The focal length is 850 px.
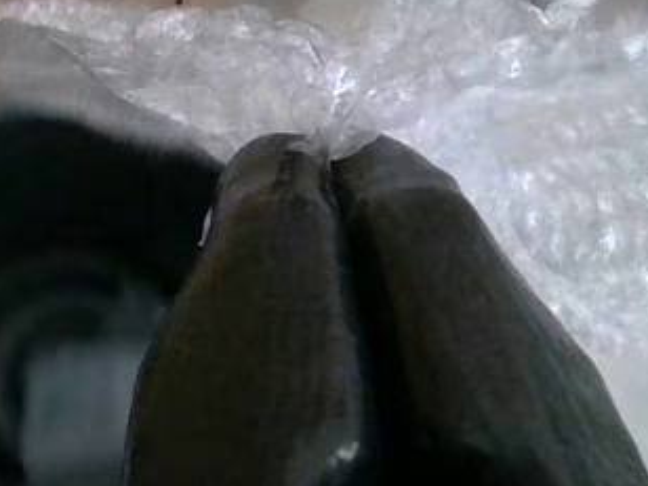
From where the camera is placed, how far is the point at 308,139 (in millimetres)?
106

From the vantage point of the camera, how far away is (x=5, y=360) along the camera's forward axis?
70.4 centimetres

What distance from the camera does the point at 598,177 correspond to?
126 millimetres

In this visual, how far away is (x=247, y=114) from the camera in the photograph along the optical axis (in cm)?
11.6

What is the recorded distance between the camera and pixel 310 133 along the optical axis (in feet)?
0.351

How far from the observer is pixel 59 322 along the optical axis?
730 millimetres
